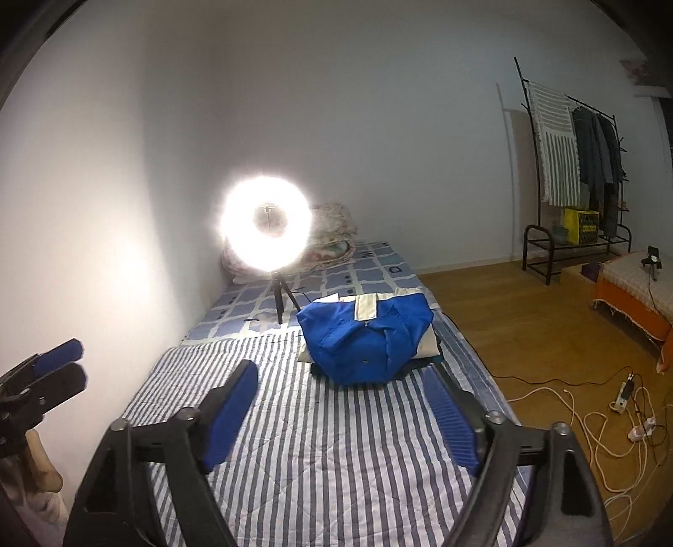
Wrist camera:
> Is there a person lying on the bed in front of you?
No, nobody is there
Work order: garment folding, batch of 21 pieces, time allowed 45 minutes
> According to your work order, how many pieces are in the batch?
21 pieces
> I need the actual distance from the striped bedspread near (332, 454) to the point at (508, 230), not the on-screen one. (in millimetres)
The estimated distance from the point at (508, 230) to the striped bedspread near (332, 454) is 2074 millimeters.
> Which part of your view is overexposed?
The glowing ring light
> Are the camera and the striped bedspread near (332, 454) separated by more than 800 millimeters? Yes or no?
no
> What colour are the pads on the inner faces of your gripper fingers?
The pads on my gripper fingers are blue.
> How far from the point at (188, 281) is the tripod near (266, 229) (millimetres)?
A string stretched from the tripod near (266, 229) to the point at (188, 281) would measure 480 millimeters.
